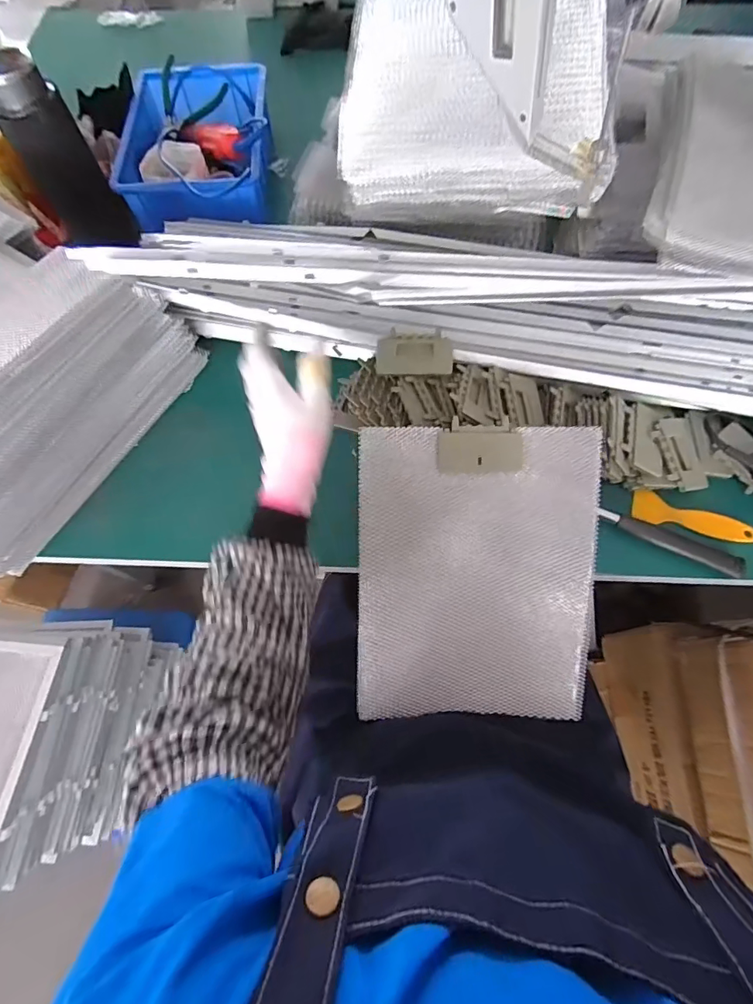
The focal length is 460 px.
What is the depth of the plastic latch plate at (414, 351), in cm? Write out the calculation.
Edge pixels: (374, 355), (453, 355)
Actual size ≈ 8.9 cm
Size in the image = 453 − 374 = 79 px
Depth = focal length × actual size / size in the image = 460 × 8.9 / 79 = 51.8 cm
